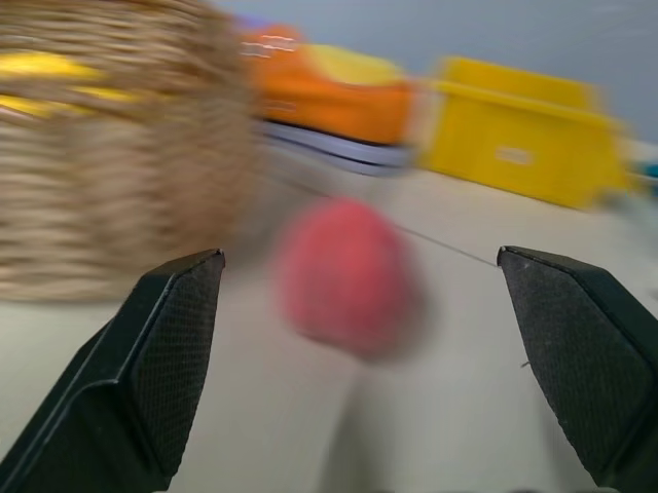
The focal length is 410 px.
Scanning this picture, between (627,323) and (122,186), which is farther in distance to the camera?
(122,186)

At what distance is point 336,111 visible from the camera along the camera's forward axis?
12.56 inches

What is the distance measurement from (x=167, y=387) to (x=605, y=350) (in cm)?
7.1

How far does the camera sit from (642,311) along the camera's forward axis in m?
0.065

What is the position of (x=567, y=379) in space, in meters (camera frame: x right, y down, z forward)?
(0.045, 0.025, 0.074)

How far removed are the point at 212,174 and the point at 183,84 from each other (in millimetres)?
43

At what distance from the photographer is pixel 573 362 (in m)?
0.072

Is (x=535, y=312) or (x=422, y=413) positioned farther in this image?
(x=422, y=413)

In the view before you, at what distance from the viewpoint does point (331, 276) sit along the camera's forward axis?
16.9 centimetres

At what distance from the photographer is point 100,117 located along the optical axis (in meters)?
0.144

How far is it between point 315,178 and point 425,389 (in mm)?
196

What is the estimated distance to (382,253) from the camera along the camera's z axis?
0.178 meters

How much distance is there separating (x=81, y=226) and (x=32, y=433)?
130mm

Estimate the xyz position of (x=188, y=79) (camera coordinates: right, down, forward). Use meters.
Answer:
(-0.055, -0.067, 0.163)

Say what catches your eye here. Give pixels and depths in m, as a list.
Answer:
- peach (345, 275): 0.167 m

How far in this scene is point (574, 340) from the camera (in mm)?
72

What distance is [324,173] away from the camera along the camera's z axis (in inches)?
13.15

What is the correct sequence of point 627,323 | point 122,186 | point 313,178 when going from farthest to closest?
1. point 313,178
2. point 122,186
3. point 627,323
